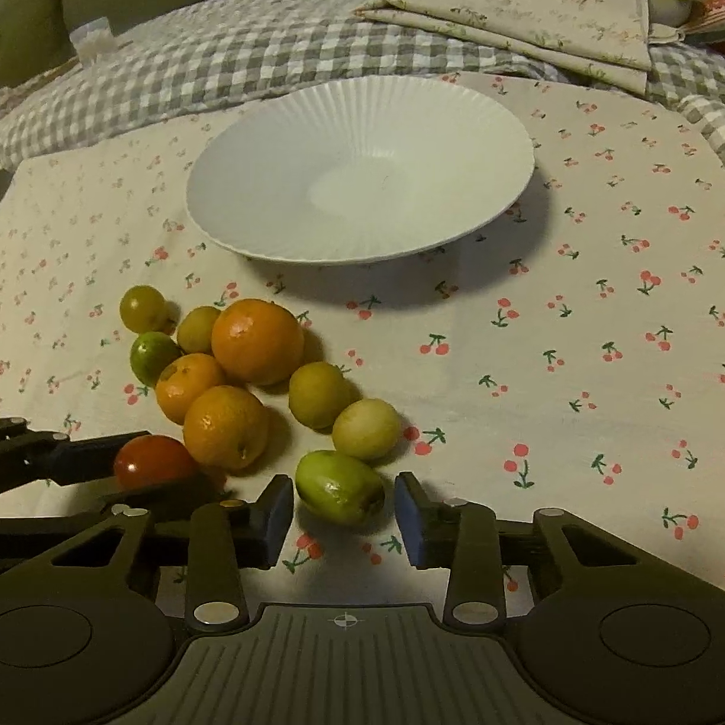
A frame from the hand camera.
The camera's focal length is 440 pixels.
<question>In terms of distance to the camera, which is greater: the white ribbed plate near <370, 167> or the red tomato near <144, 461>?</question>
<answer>The white ribbed plate</answer>
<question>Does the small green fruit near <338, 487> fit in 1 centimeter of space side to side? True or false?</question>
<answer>False</answer>
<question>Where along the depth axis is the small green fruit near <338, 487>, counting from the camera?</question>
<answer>15.6 centimeters</answer>
